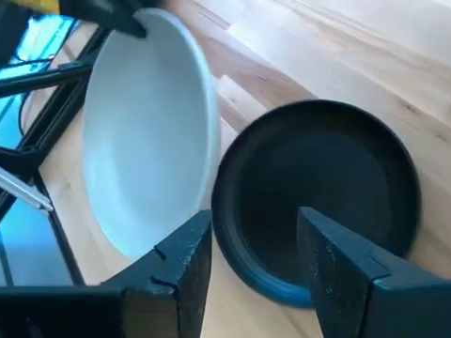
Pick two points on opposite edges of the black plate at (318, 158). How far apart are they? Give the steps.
Actual span ~ 19.6 cm
Edge pixels: (220, 246), (404, 148)
Span in the image = sqrt((404 - 220)**2 + (246 - 148)**2) = 208 px
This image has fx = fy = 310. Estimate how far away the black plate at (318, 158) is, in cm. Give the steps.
Depth = focal length * actual span / span in the image = 310 * 19.6 / 208 = 29.2 cm
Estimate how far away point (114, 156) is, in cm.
29.3
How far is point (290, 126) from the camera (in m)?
0.32
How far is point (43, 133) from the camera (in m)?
0.57
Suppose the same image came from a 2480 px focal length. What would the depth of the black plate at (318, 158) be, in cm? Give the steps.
Depth = focal length * actual span / span in the image = 2480 * 19.6 / 208 = 233.7 cm
